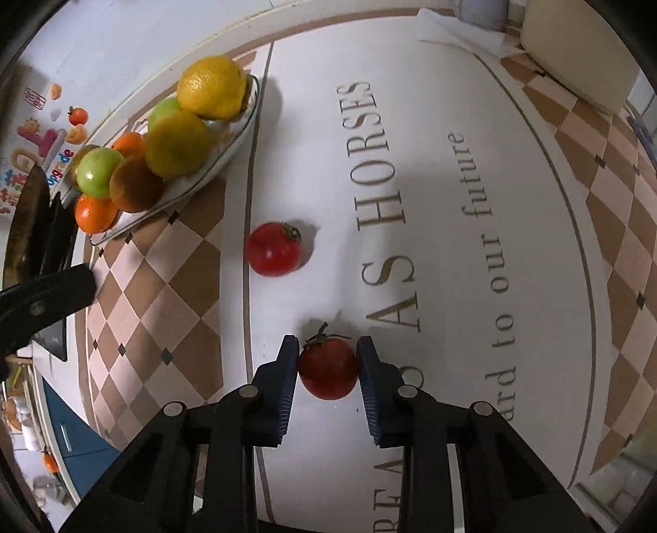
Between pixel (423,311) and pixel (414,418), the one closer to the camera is pixel (414,418).
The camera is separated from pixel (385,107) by 155 millimeters.
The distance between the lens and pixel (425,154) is 141 millimeters.
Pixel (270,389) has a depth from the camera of 83 millimeters.
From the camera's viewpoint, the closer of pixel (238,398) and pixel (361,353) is pixel (238,398).
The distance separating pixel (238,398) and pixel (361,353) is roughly 56 millimeters.
